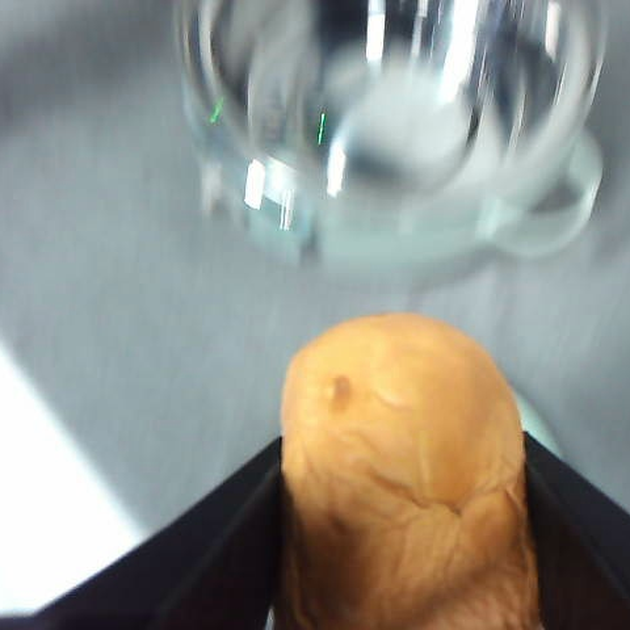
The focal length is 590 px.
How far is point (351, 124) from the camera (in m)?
0.439
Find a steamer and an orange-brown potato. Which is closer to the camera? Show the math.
Steamer: at (393, 120), depth ≈ 44.4 cm
Orange-brown potato: at (406, 473), depth ≈ 9.8 cm
Comparison: 9.8 < 44.4
Closer: orange-brown potato
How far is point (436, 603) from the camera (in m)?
0.095
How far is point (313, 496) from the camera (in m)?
0.100
